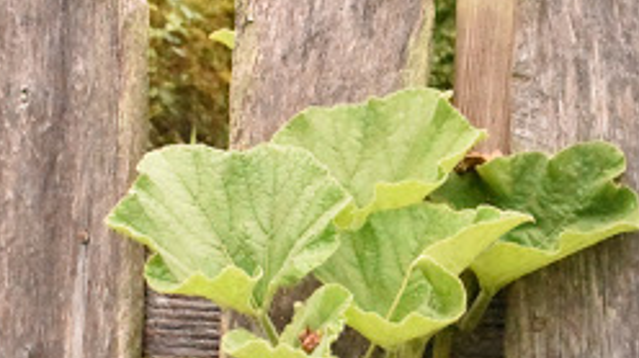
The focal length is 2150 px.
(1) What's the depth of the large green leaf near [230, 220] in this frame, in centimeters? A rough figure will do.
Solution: I'd estimate 123 cm.
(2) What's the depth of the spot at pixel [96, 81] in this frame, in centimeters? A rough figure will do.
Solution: I'd estimate 137 cm.
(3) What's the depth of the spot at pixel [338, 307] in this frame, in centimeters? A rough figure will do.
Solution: I'd estimate 120 cm.
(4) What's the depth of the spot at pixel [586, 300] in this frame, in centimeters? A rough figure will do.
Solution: I'd estimate 130 cm.
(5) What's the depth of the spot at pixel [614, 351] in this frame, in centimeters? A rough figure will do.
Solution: I'd estimate 130 cm.
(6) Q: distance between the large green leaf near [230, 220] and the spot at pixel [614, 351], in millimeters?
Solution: Roughly 250 mm in a straight line.
